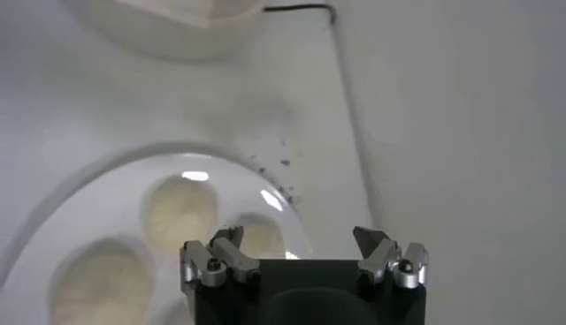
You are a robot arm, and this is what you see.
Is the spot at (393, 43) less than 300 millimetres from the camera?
no
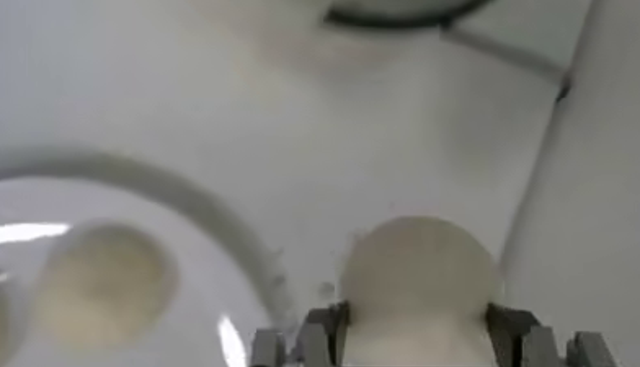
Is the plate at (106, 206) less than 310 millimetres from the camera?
no
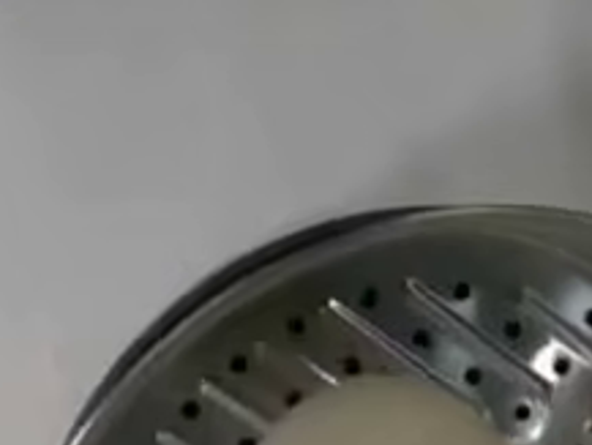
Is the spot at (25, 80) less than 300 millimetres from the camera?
no
